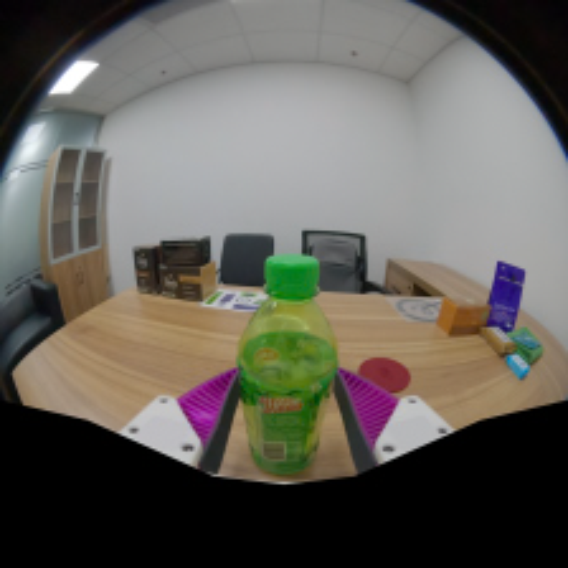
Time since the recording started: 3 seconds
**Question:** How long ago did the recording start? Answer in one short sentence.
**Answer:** The recording started 3 seconds ago.

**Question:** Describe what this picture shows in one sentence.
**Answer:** A gripper is around a bottle at a table in an office, with boxes and other items on the table and chairs behind it.

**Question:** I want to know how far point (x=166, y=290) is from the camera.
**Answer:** About 0.567 m from the camera.

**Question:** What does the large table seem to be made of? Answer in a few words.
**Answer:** Wood or wood-look laminate

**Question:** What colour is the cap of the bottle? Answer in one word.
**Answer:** Green

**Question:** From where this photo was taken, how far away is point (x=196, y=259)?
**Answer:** Somewhere near 0.534 m.

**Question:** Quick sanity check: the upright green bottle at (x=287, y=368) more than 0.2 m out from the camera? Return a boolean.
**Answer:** false

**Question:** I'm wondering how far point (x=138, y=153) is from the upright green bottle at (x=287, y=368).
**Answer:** approx 2.374 m

